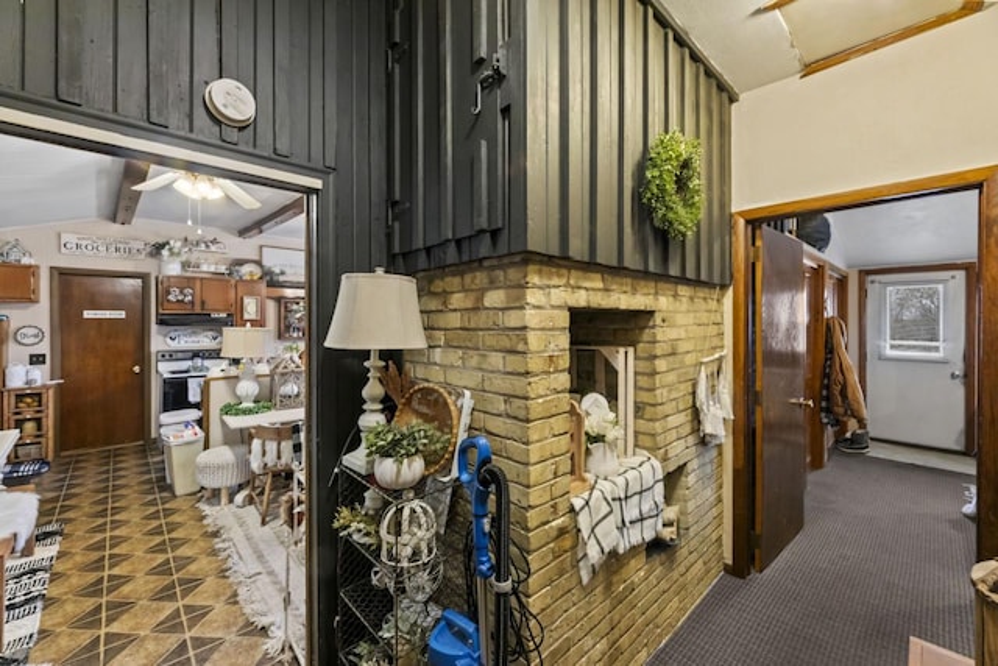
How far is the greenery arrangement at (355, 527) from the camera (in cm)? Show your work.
Edges: (334, 514), (377, 534)
Real size ≈ 17.6 cm
Size in the image = √((377 - 334)² + (534 - 514)²) = 47 px
Focal length ≈ 430 px
Distance from the camera = focal length × real size / size in the image = 430 × 17.6 / 47 = 161.0 cm
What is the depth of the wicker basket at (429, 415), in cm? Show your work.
Edges: (426, 383), (426, 476)
Real size ≈ 35.0 cm
Size in the image = 476 - 383 = 93 px
Distance from the camera = focal length × real size / size in the image = 430 × 35.0 / 93 = 161.8 cm
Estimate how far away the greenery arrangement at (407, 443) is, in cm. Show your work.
Edges: (365, 438), (449, 441)
Real size ≈ 28.8 cm
Size in the image = √((449 - 365)² + (441 - 438)²) = 84 px
Distance from the camera = focal length × real size / size in the image = 430 × 28.8 / 84 = 147.4 cm
